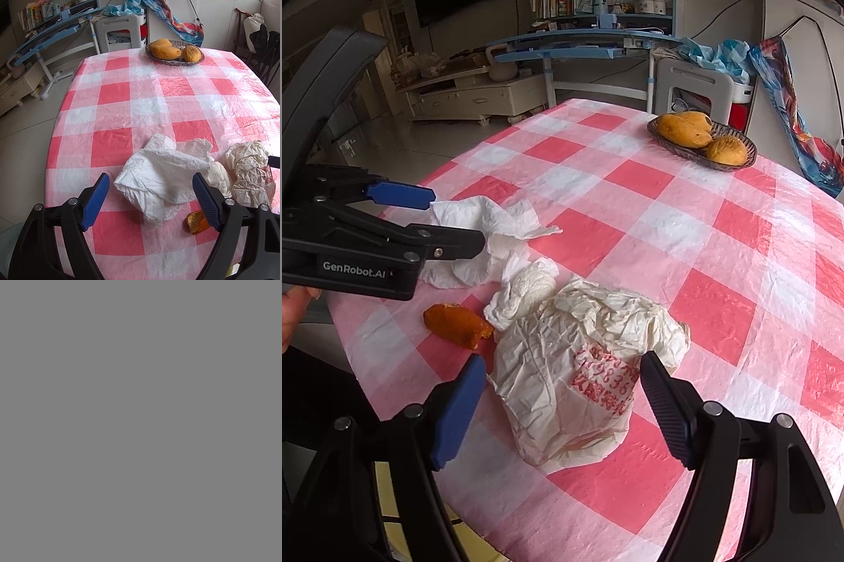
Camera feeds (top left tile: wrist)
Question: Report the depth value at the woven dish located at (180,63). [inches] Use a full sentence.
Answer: The woven dish located at (180,63) appears at a camera distance of 9.8 inches.

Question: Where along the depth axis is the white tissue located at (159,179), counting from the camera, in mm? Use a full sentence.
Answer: The white tissue located at (159,179) sits 129 millimetres from the camera.

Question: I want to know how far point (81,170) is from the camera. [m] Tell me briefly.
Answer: The camera sees point (81,170) at a depth of 0.160 metres.

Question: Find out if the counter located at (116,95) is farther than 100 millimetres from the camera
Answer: yes

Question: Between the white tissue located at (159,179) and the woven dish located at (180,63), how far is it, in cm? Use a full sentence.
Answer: A straight line from the woven dish located at (180,63) to the white tissue located at (159,179) would be 24.9 centimetres long.

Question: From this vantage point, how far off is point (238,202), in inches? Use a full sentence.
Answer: From where the picture was taken, point (238,202) is about 4.2 inches away.

